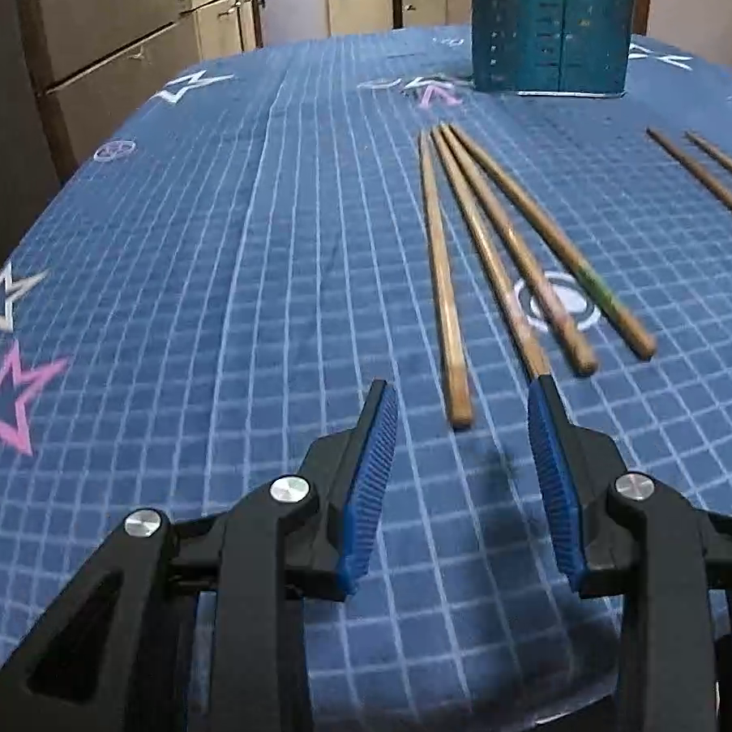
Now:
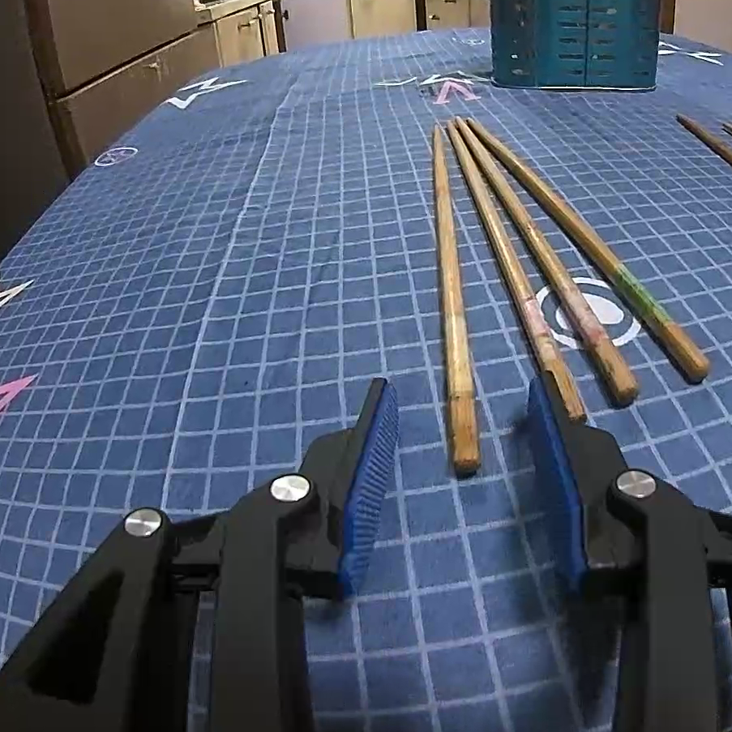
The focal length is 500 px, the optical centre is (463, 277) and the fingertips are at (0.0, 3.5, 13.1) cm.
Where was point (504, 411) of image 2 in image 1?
[490, 381]
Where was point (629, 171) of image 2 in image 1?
[596, 177]
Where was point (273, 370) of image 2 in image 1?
[296, 350]
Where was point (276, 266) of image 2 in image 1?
[288, 259]
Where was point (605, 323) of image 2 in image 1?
[571, 311]
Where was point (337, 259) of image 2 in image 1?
[342, 254]
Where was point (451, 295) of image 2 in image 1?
[443, 287]
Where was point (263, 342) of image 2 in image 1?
[283, 326]
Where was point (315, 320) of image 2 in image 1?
[328, 307]
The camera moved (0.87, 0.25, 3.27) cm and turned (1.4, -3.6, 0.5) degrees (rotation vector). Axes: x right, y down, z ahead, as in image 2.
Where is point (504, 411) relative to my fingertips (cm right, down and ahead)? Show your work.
Match in image 1: (490, 381)
Lens distortion: too large to triangulate
Depth ≈ 13.1 cm
Right of the camera = (x - centre x) × depth / focal length = (504 - 463) × 13.1 / 500 = 1.1 cm
Down from the camera = (y - centre y) × depth / focal length = (411 - 277) × 13.1 / 500 = 3.5 cm
Offset = (right, down, depth) - fingertips = (1.1, 3.5, 13.1) - (0.0, 3.5, 13.1) = (1.1, 0.0, 0.0) cm
Is that point where the fingertips would close? yes
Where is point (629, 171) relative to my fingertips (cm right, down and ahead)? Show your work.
Match in image 1: (596, 177)
Lens distortion: small
With the camera's turn undone = (596, 177) rotated by (-1.4, 3.6, -0.5) degrees = (629, 187)
Disparity in y = 187 - 171 = 16 px
Pixels from centre = 187 - 277 = -90 px
Depth = (focal length × move down - pixels from centre × move ahead) / disparity = (500 × 0.25 - (-90) × 3.27) / 16 = (125 - (-294.3)) / 16 = 419.3 / 16 = 26.2 cm
Right of the camera ≈ 9.2 cm
Down from the camera ≈ -5.9 cm
Offset = (right, down, depth) - fingertips = (9.2, -5.9, 26.2) - (0.0, 3.5, 13.1) = (9.2, -9.4, 13.1) cm
Is that point where the fingertips would close? no
